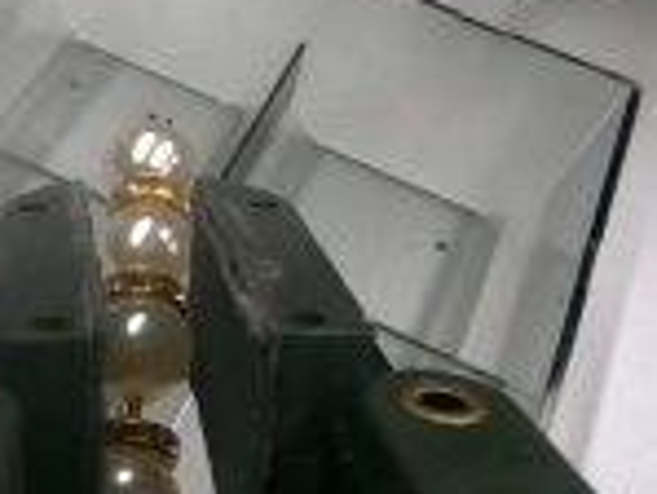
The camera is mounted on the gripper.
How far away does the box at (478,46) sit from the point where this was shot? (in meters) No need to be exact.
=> 0.20 m
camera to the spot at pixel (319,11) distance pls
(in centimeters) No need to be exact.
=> 20 cm
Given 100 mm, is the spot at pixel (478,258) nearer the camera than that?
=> no
